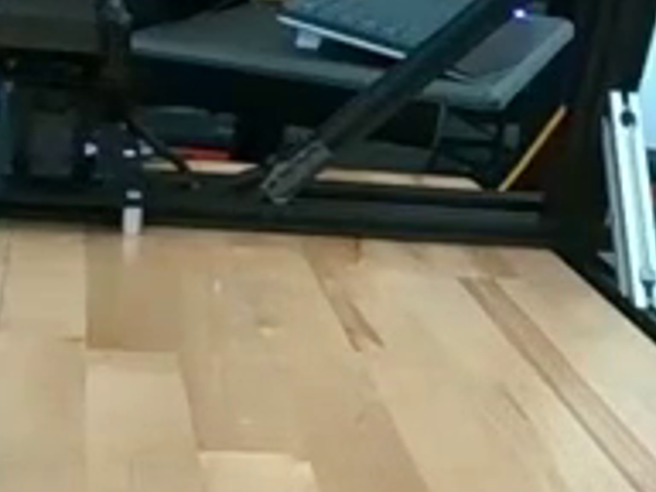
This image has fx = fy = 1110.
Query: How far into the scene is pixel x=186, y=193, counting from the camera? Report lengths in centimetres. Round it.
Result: 80 centimetres
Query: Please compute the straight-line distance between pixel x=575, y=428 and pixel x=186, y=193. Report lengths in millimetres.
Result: 344 millimetres
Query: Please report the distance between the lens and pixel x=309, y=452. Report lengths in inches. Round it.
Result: 20 inches
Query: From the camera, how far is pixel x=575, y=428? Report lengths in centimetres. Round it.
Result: 57 centimetres
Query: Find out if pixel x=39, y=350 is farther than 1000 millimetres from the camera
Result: No
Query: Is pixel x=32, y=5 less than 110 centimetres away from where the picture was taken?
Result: Yes
